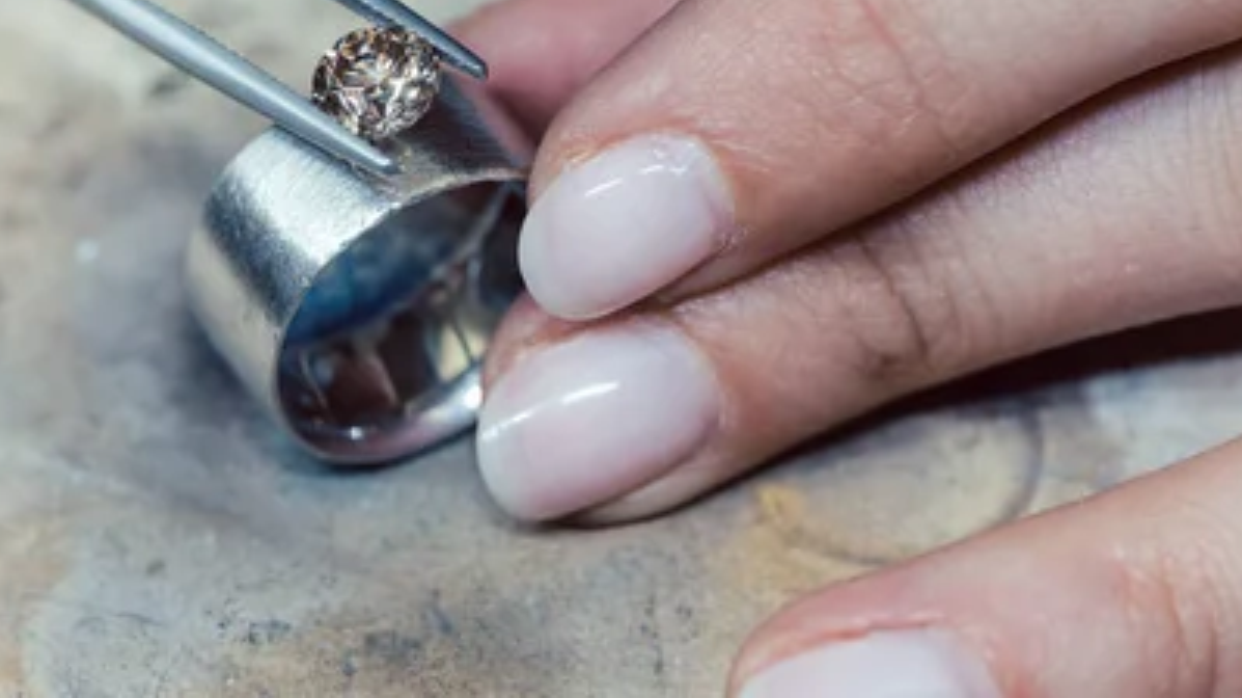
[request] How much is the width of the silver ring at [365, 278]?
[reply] 2.0 cm
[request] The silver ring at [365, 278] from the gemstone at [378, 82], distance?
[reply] 2.2 cm
